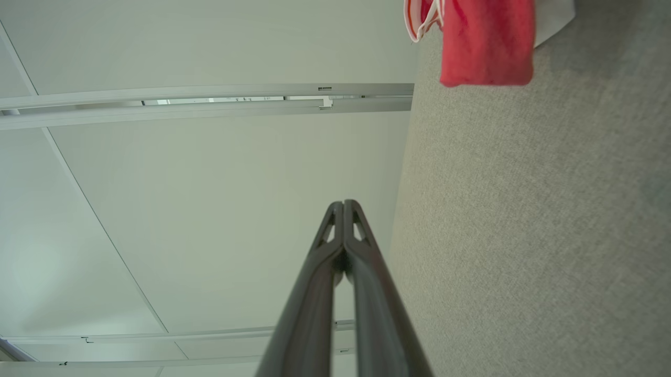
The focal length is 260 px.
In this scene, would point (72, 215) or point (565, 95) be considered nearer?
point (565, 95)

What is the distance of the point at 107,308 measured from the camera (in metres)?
0.99

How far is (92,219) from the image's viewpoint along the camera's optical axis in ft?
2.55

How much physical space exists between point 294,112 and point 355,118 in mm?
155

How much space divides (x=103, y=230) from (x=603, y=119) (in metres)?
1.11

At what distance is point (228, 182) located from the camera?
73.3 centimetres

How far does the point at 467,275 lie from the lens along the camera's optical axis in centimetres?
21.8

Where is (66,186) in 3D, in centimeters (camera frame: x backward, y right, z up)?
(-71.8, -77.7, 0.7)

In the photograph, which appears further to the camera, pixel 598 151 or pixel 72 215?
pixel 72 215

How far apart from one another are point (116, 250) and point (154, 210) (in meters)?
0.24

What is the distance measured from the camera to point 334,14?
541 mm

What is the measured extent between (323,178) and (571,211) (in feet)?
2.08

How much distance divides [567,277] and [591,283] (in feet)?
0.04

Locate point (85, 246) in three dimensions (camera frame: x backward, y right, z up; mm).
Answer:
(-832, -830, -196)

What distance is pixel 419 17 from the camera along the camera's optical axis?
0.665 ft

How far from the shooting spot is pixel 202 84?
0.60 metres

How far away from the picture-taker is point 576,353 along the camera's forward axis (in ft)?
0.41

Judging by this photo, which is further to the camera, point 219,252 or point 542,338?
point 219,252

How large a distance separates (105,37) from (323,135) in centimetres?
53.0

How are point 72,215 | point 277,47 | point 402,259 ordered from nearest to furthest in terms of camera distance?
point 402,259
point 277,47
point 72,215

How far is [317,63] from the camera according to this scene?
59.1cm

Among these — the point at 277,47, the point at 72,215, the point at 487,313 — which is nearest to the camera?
the point at 487,313

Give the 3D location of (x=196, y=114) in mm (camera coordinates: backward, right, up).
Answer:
(-635, -341, 183)
